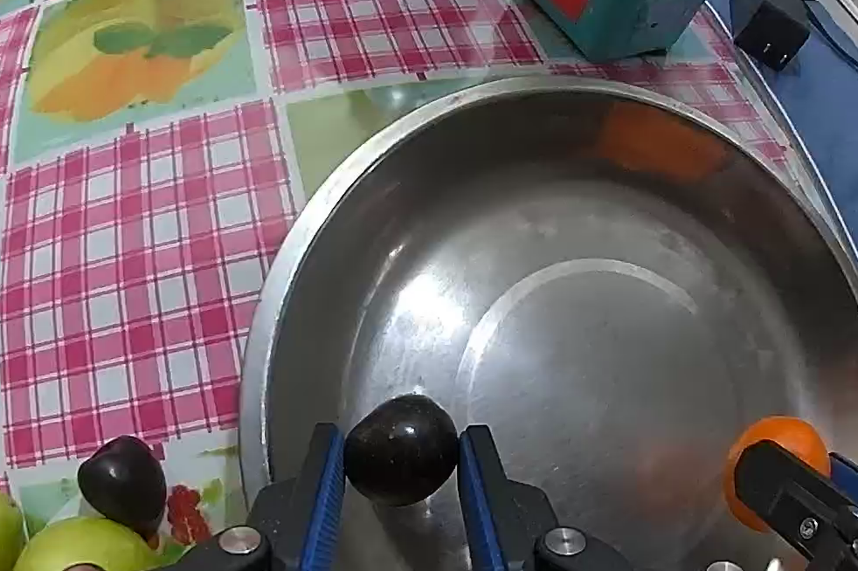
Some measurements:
the on-screen vertical direction for getting the dark plum to the steel bowl seen at (570, 173) is up
The answer for where the orange seen at (802, 436) is vertically in the image relative to the steel bowl seen at (570, 173) is down.
Pushing the dark plum to the steel bowl seen at (570, 173) moves it, in depth from the camera, farther
The orange seen at (802, 436), compared to the dark plum, appears on the right side in the image.
Which way the steel bowl seen at (570, 173) moves to reach the orange seen at (802, 436), left or right in the image: right.
toward the steel bowl seen at (570, 173), the camera-relative depth direction for the orange seen at (802, 436): farther
